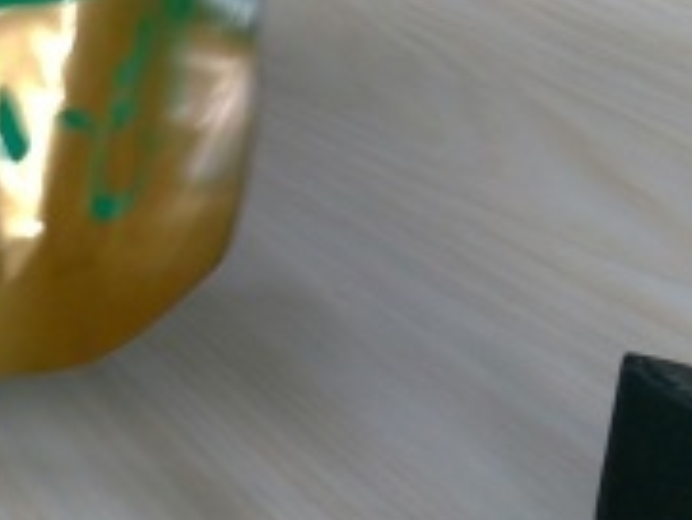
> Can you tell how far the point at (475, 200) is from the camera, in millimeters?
Roughly 199mm from the viewpoint.
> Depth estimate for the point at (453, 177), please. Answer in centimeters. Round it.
It's about 20cm away.
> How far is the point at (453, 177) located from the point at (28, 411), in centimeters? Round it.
11cm
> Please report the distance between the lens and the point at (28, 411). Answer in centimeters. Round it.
Approximately 17cm.
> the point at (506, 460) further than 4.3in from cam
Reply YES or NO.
YES
